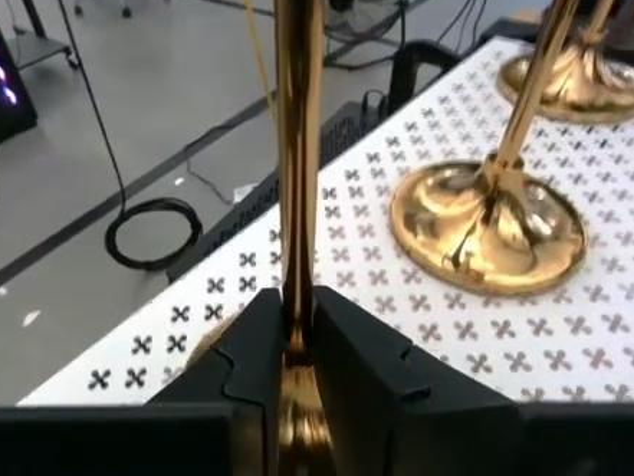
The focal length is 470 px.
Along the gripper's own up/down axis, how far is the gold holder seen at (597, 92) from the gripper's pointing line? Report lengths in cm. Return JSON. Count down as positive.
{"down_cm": -3.9}
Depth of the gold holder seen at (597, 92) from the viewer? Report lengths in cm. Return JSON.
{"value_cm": 21.4}
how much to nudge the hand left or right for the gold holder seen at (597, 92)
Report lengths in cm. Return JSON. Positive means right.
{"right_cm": 15.2}
